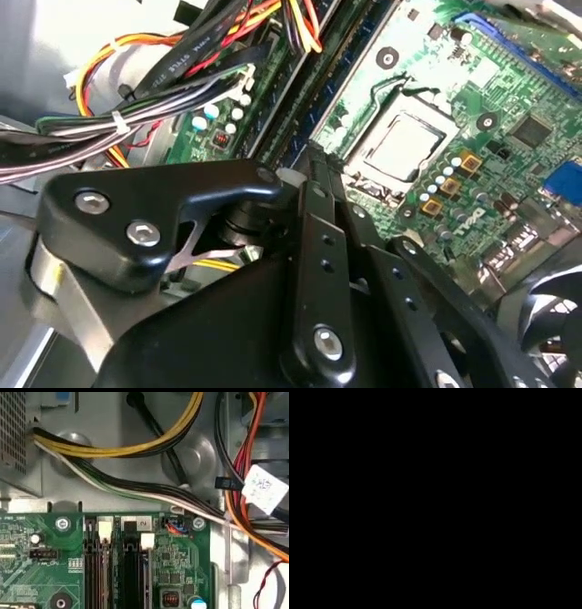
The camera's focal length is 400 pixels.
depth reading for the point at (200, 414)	0.233 metres
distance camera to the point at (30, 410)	0.196 metres
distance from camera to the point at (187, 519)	0.215 metres
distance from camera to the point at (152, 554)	0.213 metres
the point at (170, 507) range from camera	0.218 metres
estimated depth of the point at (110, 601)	0.209 metres
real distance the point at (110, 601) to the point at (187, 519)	0.059 metres
